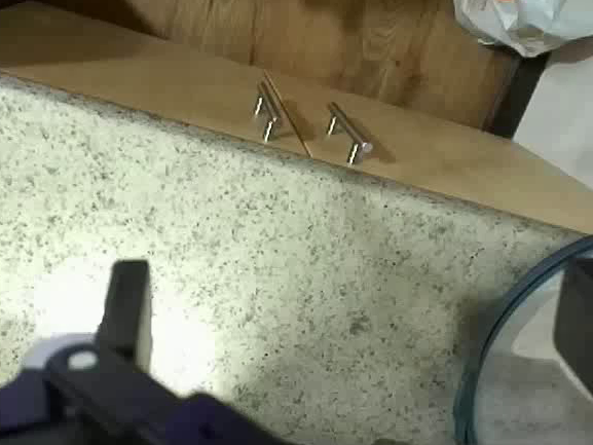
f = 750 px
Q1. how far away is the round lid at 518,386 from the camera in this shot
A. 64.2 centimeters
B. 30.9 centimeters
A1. A

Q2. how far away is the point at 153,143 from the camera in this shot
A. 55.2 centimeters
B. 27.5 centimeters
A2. A

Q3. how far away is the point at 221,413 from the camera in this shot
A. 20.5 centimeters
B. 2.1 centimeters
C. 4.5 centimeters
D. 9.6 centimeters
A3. D

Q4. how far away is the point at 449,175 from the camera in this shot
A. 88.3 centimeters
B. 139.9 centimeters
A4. A

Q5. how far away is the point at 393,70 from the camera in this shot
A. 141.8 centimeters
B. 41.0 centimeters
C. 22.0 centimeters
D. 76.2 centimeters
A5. A

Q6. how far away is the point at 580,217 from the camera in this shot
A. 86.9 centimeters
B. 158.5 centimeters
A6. A

